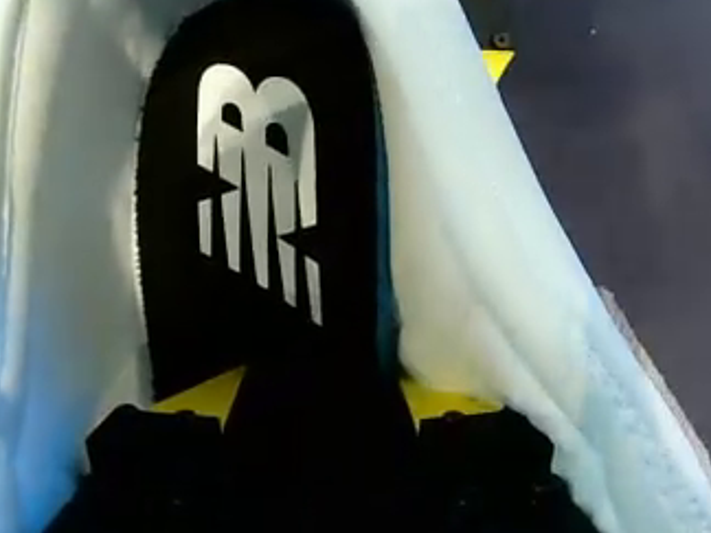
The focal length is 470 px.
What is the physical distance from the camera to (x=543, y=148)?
0.142 meters

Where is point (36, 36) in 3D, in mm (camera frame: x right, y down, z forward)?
(-49, -34, 53)

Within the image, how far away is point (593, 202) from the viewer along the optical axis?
0.144m

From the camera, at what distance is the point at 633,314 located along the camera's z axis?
146 mm

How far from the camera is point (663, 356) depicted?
14.7 centimetres

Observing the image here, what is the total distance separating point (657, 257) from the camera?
146 millimetres

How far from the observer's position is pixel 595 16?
0.465 ft

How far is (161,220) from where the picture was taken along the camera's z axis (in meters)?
0.103

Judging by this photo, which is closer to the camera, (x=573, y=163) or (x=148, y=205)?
(x=148, y=205)

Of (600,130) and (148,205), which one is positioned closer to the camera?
(148,205)

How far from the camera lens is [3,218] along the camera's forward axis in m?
0.056

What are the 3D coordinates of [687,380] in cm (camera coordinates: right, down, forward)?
(13.3, 5.2, 14.9)

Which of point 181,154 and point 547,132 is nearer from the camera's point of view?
point 181,154

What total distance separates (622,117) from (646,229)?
0.041 metres

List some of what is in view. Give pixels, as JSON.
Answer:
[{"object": "black insole", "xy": [262, 207]}]

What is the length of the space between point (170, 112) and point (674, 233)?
174 millimetres

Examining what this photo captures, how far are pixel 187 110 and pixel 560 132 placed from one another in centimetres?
11.8
